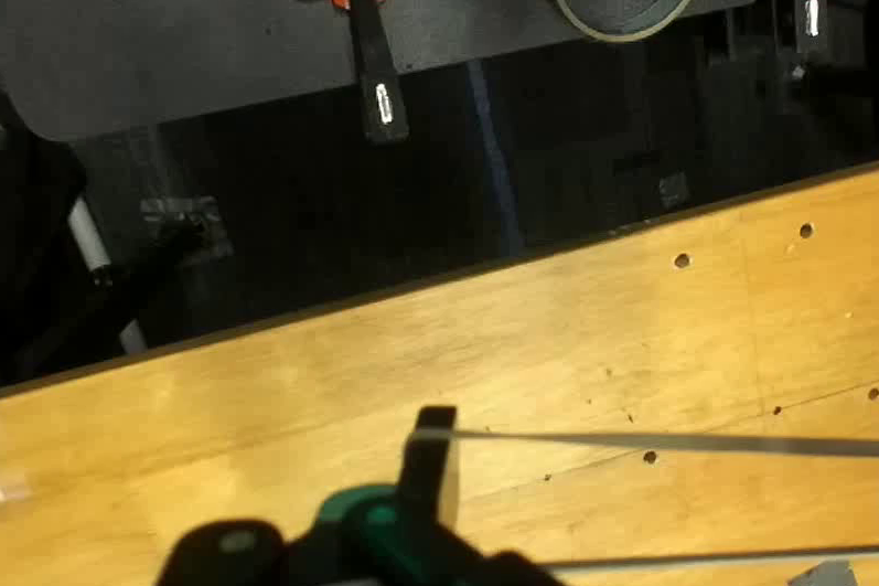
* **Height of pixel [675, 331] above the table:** 0.0 in
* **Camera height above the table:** 17.9 in
